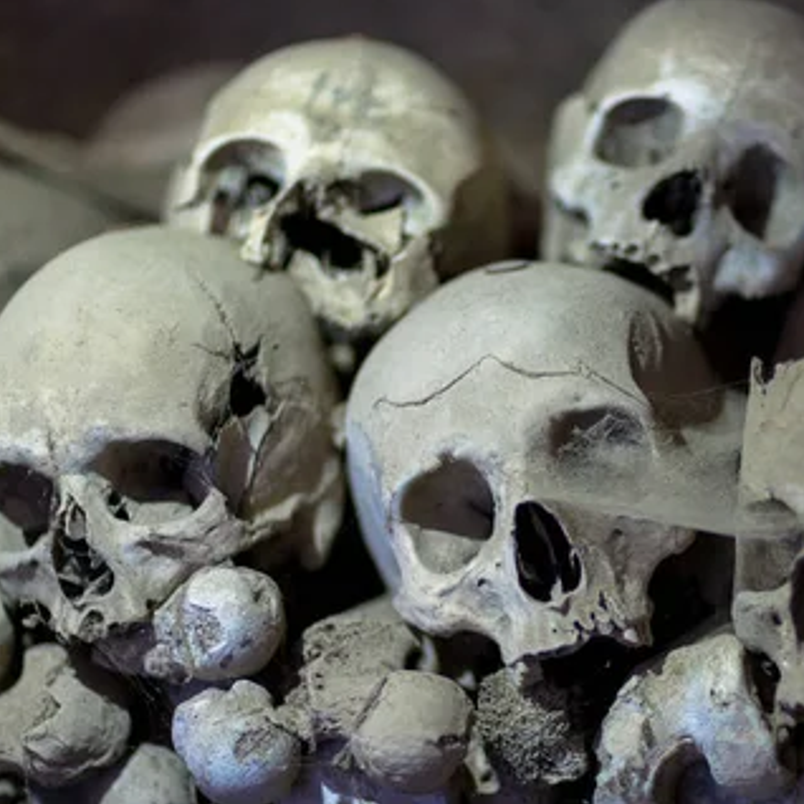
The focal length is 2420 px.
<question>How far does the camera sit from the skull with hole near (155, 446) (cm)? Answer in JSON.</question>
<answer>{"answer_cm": 83.7}</answer>
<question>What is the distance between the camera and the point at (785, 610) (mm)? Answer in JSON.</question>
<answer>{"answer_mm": 763}</answer>
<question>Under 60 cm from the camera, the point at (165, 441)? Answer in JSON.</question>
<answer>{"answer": false}</answer>
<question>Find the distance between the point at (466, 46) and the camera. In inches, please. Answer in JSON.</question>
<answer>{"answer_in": 42.0}</answer>
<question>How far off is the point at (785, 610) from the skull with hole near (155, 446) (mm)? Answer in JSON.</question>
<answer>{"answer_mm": 232}</answer>
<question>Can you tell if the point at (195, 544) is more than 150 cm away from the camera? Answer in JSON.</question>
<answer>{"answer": false}</answer>
